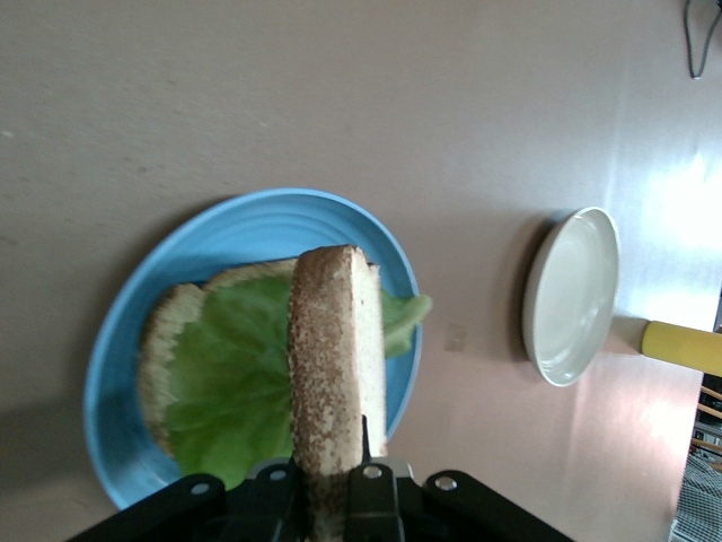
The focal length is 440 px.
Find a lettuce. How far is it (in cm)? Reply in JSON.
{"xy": [231, 378], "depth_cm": 20.1}
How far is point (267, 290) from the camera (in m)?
0.215
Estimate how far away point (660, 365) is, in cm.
83.5
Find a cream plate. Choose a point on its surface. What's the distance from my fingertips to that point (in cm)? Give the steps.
Where the fingertips would meet: at (337, 441), depth: about 16.4 cm
Cream plate: at (572, 296), depth: about 51.0 cm
Ahead = object depth - fingertip depth = 51.0 - 16.4 = 34.6 cm
Right of the fingertips: about 25.4 cm
Down from the fingertips: about -3.8 cm
Total distance = sqrt(ahead^2 + right^2 + down^2) = sqrt(34.6^2 + 25.4^2 + (-3.8)^2) = 43.1 cm
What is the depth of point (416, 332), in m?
0.304
